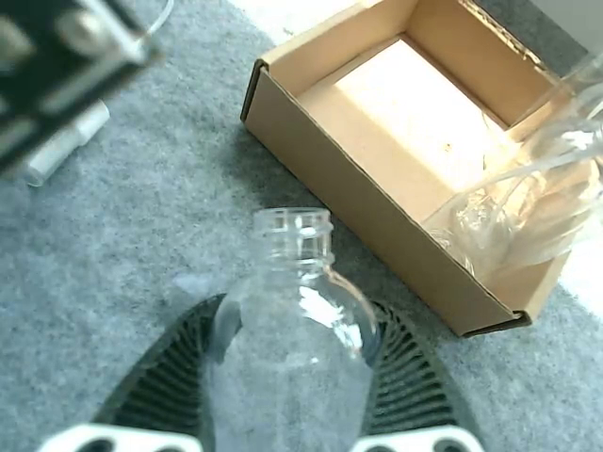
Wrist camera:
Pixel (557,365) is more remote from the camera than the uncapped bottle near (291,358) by 109 mm.
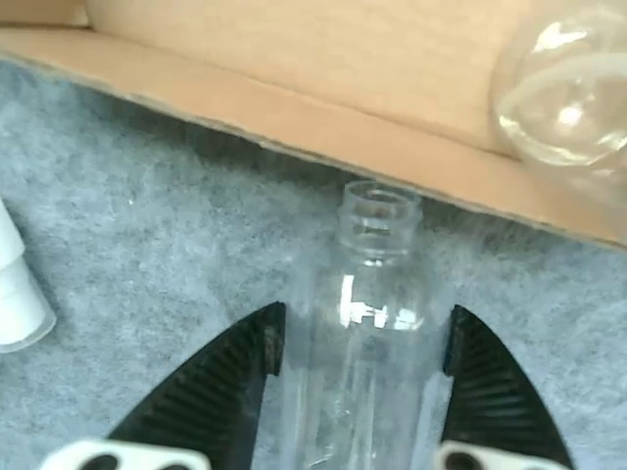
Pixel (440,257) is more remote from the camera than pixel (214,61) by 22 mm.
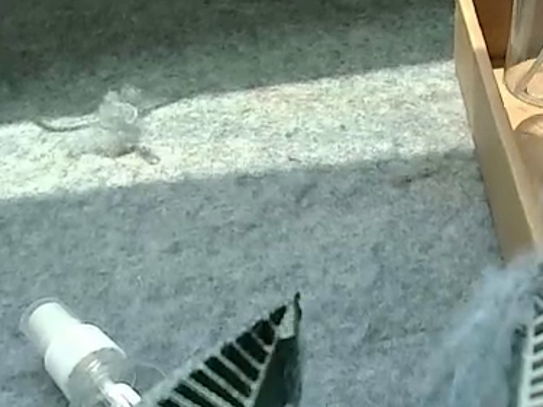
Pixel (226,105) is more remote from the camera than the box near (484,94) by 73 mm.
